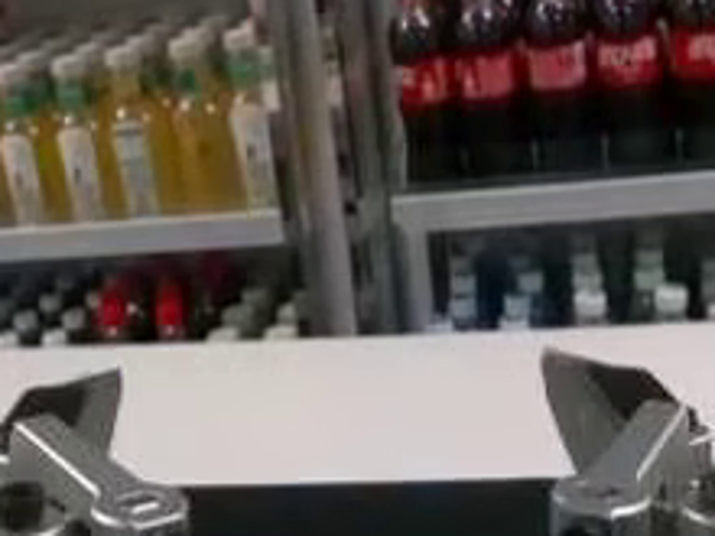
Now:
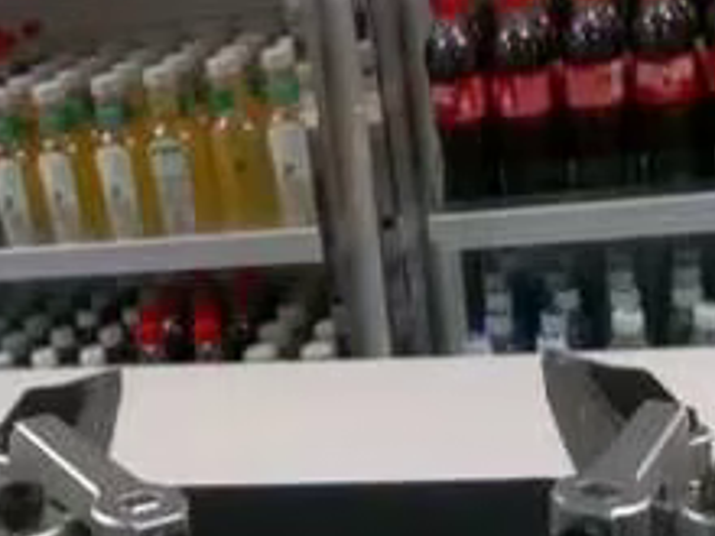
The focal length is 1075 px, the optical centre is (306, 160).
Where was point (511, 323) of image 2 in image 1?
[475, 305]
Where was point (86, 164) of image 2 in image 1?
[47, 146]
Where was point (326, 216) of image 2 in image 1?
[289, 198]
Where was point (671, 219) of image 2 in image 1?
[634, 201]
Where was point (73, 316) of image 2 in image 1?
[36, 300]
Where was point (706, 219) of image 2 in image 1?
[669, 201]
